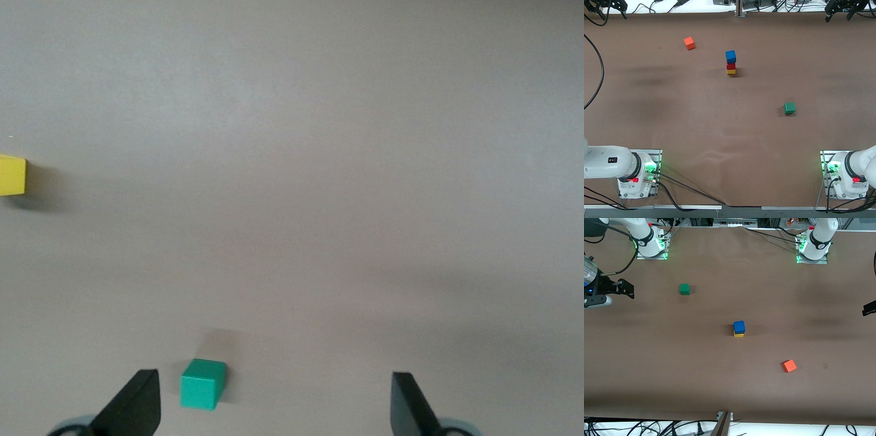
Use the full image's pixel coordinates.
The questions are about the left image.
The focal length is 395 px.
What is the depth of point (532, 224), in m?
0.516
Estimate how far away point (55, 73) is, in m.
0.519
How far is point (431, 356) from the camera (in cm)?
56.0
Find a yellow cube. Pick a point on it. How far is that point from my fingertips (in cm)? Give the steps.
Where the fingertips would meet: pixel (279, 381), depth ≈ 16.4 cm
Yellow cube: pixel (10, 176), depth ≈ 52.5 cm
Ahead = object depth - fingertip depth = 52.5 - 16.4 = 36.1 cm
Right of the fingertips ≈ -38.7 cm
Down from the fingertips ≈ -14.5 cm
Straight-line distance = sqrt(ahead^2 + right^2 + down^2) = sqrt(36.1^2 + (-38.7)^2 + (-14.5)^2) = 54.9 cm
